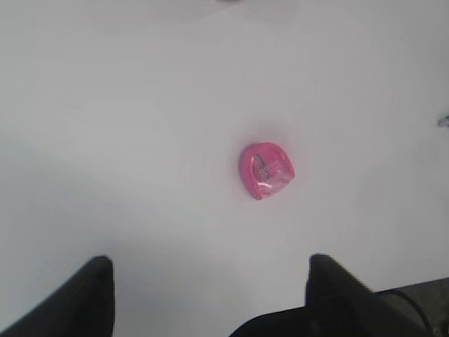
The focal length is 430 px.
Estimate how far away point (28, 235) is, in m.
0.283
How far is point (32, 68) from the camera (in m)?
0.281
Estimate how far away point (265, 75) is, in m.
0.331
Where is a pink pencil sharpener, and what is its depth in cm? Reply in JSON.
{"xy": [266, 171], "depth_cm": 31.8}
